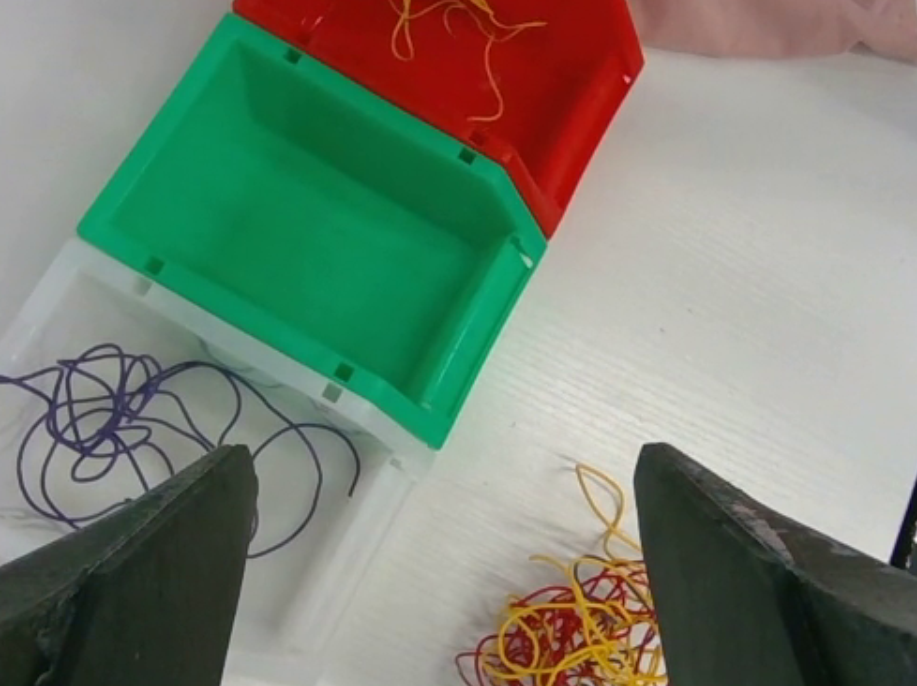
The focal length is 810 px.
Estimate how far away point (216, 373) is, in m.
0.399
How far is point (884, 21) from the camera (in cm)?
49.1
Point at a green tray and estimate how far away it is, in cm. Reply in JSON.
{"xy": [293, 203], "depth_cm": 42.4}
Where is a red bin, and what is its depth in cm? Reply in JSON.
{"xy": [565, 64], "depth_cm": 43.7}
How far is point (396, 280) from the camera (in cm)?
42.6
